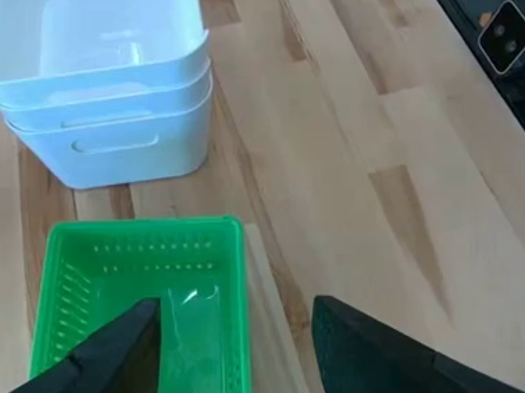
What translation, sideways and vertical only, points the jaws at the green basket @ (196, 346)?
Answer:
1.4 centimetres left, then 11.0 centimetres down
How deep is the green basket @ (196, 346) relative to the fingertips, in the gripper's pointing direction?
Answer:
15.8 centimetres
